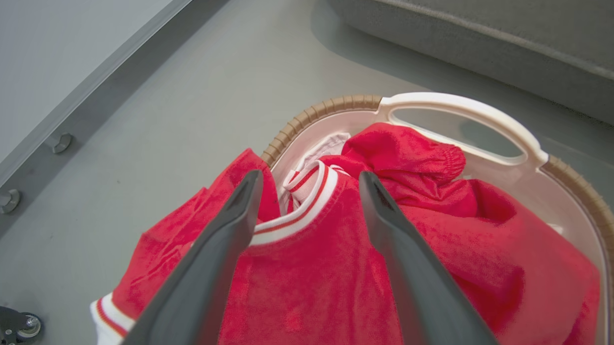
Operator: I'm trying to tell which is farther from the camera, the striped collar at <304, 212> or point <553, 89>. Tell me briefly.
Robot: Farther: point <553, 89>
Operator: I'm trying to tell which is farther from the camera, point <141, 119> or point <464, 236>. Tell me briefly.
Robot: Farther: point <141, 119>
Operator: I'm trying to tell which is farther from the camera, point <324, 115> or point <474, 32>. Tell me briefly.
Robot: Farther: point <474, 32>
